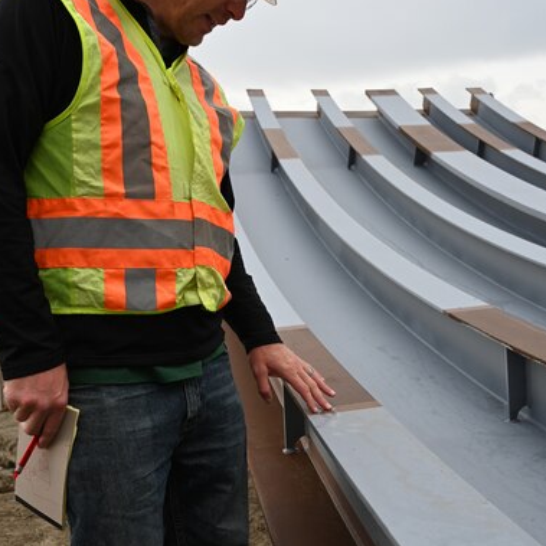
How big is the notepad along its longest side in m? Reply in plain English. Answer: About 0.19 metres, I think.
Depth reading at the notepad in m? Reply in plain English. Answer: About 1.34 metres from the camera.
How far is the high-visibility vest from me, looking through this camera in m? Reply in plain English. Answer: It's 1.37 metres away.
